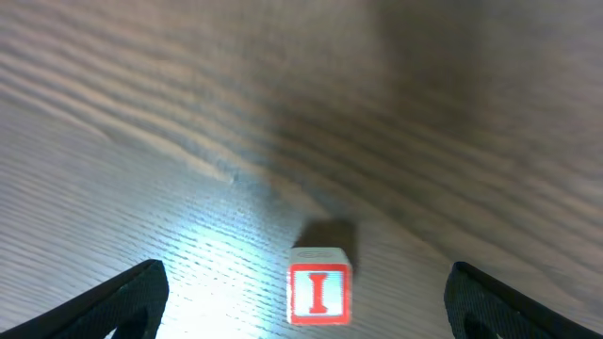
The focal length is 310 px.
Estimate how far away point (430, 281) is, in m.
0.180
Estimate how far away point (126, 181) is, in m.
0.175
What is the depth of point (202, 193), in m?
0.176
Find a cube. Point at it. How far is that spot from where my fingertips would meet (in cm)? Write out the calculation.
Where the fingertips would meet: at (300, 278), depth ≈ 9.5 cm
Cube: at (318, 274), depth ≈ 14.7 cm
Ahead = object depth − fingertip depth = 14.7 − 9.5 = 5.2 cm
Right of the fingertips ≈ 0.8 cm
Down from the fingertips ≈ 1.7 cm
Straight-line distance = √(ahead² + right² + down²) = √(5.2² + 0.8² + 1.7²) = 5.5 cm
